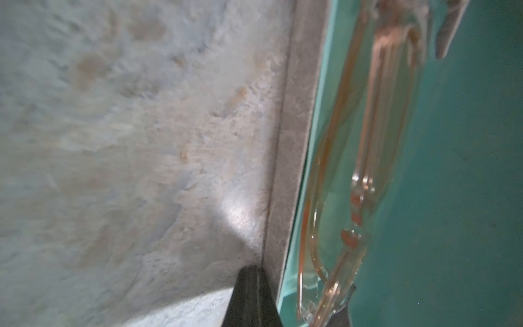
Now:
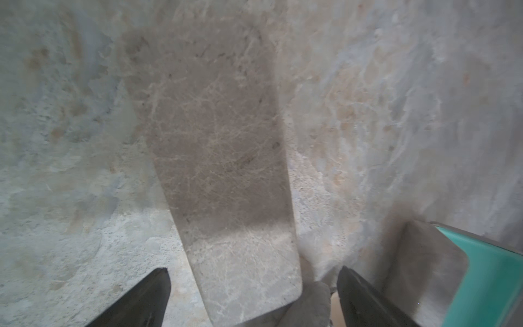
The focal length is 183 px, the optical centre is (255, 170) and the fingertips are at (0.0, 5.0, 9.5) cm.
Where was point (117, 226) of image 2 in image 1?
[169, 250]
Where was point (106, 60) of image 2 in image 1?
out of view
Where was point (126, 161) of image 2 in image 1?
[209, 146]
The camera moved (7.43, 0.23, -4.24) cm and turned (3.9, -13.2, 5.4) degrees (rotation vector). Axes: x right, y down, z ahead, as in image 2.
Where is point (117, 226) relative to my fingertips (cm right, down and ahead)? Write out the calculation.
In image 1: (169, 250)
Lens distortion: small
Without the rotation = (169, 250) rotated by (-3.9, 13.2, -5.4) degrees = (222, 264)
Disparity in x = 222 − 117 = 105 px
Pixels from centre = 222 − 255 = -33 px
Depth = (focal length × move right − pixels from centre × move ahead) ÷ disparity = (183 × 7.43 − (-33) × (-4.24)) ÷ 105 = (1359.69 − 139.92) ÷ 105 = 1219.77 ÷ 105 = 11.6 cm
Right of the camera ≈ -8.7 cm
Down from the camera ≈ 3.3 cm
Offset = (right, down, depth) − fingertips = (-8.7, 3.3, 11.6) − (0.0, 5.0, 9.5) = (-8.7, -1.7, 2.1) cm
Between the fingers? no
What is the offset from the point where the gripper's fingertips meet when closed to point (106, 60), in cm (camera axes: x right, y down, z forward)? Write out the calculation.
In image 1: out of view, so can't triangulate
Estimated depth ≈ 9.4 cm
Right of the camera ≈ -7.6 cm
Down from the camera ≈ -5.3 cm
Offset = (right, down, depth) − fingertips = (-7.6, -5.3, 9.4) − (0.0, 5.0, 9.5) = (-7.6, -10.3, -0.1) cm
Between the fingers? no
